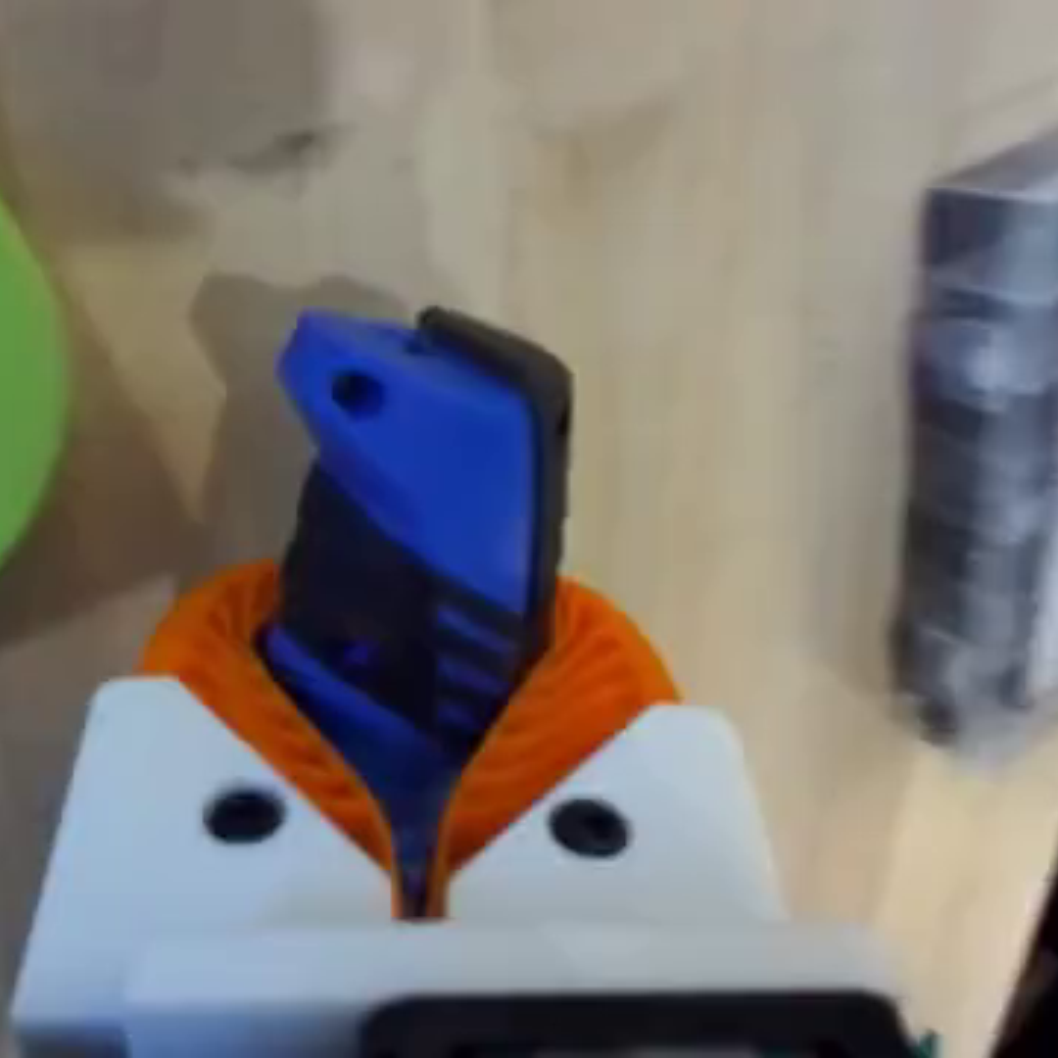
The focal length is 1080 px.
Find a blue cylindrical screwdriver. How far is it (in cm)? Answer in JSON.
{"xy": [424, 574], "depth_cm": 15.4}
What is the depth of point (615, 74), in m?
0.212
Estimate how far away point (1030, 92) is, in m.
0.278
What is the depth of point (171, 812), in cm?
11.7
